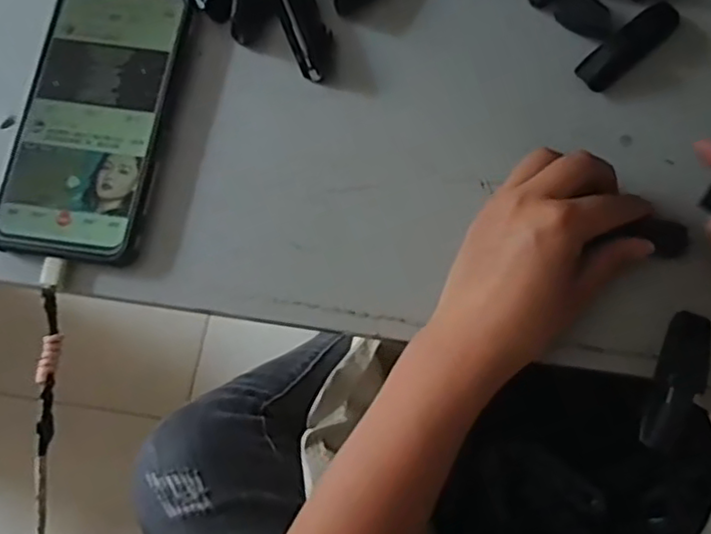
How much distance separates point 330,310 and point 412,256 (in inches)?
2.15

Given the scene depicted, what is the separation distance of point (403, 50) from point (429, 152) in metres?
0.067

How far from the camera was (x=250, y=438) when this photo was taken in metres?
0.536

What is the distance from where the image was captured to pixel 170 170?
1.274 ft

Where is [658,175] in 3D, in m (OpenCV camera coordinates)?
(0.175, -0.053, 0.350)

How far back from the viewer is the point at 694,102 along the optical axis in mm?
362

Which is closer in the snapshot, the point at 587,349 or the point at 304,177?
the point at 587,349

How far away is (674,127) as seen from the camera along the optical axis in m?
0.358

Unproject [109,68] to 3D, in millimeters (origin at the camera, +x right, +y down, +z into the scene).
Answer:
(-140, -116, 403)

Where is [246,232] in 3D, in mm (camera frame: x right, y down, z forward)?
(-60, -20, 383)

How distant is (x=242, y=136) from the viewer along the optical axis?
39.0cm

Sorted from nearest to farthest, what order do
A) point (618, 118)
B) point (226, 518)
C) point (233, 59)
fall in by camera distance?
1. point (618, 118)
2. point (233, 59)
3. point (226, 518)

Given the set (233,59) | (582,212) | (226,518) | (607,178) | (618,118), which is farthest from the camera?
(226,518)

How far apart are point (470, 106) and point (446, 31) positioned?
0.051 metres

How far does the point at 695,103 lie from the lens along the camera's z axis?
36.2 cm

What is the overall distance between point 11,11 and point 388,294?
30.1 centimetres

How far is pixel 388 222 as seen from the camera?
0.372 m

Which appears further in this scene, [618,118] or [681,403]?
[618,118]

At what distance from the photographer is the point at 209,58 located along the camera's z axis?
405 mm

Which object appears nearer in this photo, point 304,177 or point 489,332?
point 489,332

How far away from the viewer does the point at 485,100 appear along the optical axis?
37.8 cm

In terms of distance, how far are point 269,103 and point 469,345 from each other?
192 mm

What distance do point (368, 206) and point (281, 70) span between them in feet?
0.328
